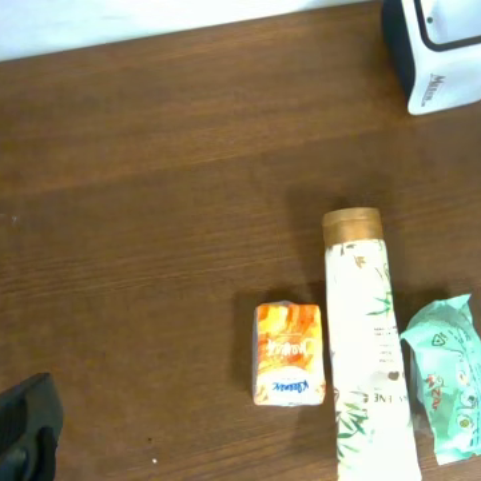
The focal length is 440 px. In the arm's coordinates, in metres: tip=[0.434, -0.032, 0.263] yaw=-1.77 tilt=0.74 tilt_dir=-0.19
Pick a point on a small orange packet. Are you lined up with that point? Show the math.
Small orange packet: pixel (290, 382)
Spot straight below the gripper: (276, 377)
Gap right in the image: about 0.010 m
Gap up in the image: about -0.004 m
Image right, in the arm's axes = (cos(yaw), sin(yaw)) = (cos(-1.77), sin(-1.77)) = (-0.198, -0.980)
Image up, in the arm's axes = (-sin(yaw), cos(yaw)) = (0.980, -0.198)
Move = gap right * image right + gap up * image up = 0.010 * (-0.198, -0.980) + (-0.004) * (0.980, -0.198) = (-0.006, -0.009) m
Target = tip + move = (0.434, -0.032) + (-0.006, -0.009) = (0.428, -0.041) m
Length of the move = sqrt((-0.006)^2 + (-0.009)^2) = 0.011 m
Lined up (within 0.02 m)? 0.011 < 0.02, so yes
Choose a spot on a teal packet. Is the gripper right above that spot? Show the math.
Teal packet: pixel (450, 378)
Spot straight below the gripper: (276, 377)
Gap right in the image: about 0.126 m
Gap up in the image: about 0.000 m
Image right, in the arm's axes = (cos(yaw), sin(yaw)) = (cos(-1.77), sin(-1.77)) = (-0.198, -0.980)
Image up, in the arm's axes = (-sin(yaw), cos(yaw)) = (0.980, -0.198)
Move = gap right * image right + gap up * image up = 0.126 * (-0.198, -0.980) + 0.000 * (0.980, -0.198) = (-0.025, -0.123) m
Target = tip + move = (0.434, -0.032) + (-0.025, -0.123) = (0.409, -0.155) m
Length of the move = sqrt((-0.025)^2 + (-0.123)^2) = 0.126 m
Lined up (within 0.02 m)? 0.126 >= 0.02, so no
